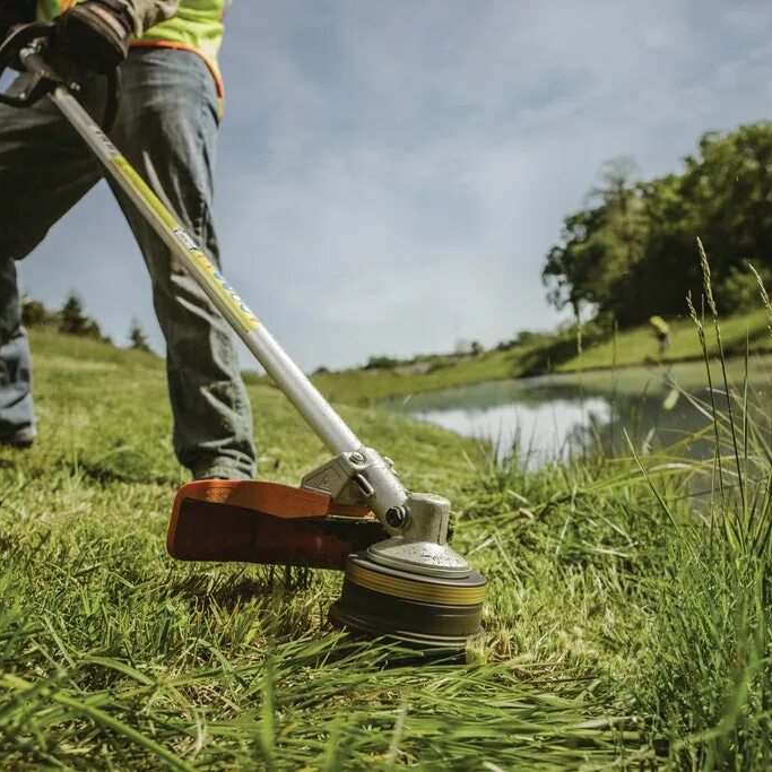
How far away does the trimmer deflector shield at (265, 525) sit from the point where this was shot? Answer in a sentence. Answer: The camera depth at the trimmer deflector shield at (265, 525) is 80.6 cm.
